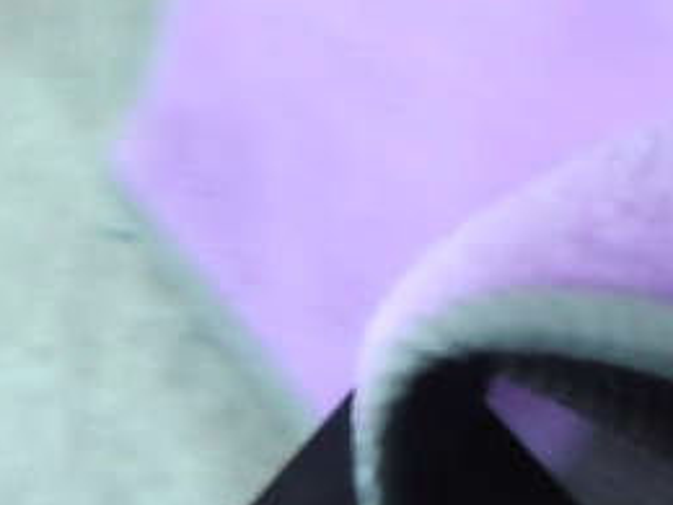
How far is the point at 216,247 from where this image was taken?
0.25m

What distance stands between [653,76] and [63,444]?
0.20 metres

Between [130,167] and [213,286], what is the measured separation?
4.6 centimetres

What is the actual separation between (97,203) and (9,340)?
2.25 inches

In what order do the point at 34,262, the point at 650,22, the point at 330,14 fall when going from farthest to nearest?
1. the point at 34,262
2. the point at 330,14
3. the point at 650,22

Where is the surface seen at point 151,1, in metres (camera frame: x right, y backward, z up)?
(-0.052, -0.324, 0.070)

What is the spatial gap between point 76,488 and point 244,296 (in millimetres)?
95

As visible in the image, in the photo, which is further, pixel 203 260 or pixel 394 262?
pixel 203 260

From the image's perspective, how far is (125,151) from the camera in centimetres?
27.9

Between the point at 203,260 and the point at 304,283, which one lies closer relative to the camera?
the point at 304,283

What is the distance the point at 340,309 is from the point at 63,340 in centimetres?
13.3

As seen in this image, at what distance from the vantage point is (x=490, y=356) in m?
0.09

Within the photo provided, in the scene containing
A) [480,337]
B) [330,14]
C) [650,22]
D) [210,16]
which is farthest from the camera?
[210,16]

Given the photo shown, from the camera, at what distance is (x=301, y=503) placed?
0.10 meters

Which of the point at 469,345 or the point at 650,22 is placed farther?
the point at 650,22

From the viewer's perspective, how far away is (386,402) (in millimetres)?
95

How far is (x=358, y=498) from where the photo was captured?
9.7 cm

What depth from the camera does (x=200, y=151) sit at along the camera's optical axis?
26.1 centimetres

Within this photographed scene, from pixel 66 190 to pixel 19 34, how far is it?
83 millimetres

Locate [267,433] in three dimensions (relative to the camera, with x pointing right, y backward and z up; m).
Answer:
(-0.014, -0.245, -0.037)

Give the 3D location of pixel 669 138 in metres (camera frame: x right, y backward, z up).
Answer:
(0.029, -0.099, 0.010)

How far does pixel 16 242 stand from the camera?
0.36 meters

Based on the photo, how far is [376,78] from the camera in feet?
0.72
